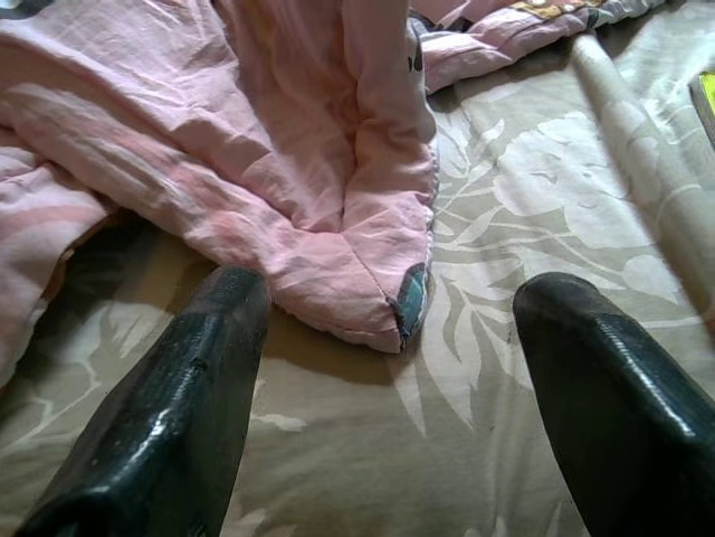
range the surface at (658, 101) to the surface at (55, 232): 39.0 centimetres.
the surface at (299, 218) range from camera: 23.6 centimetres.
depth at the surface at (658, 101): 32.2 centimetres.
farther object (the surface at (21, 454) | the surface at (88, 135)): The surface at (88, 135).
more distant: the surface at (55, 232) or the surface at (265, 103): The surface at (265, 103).
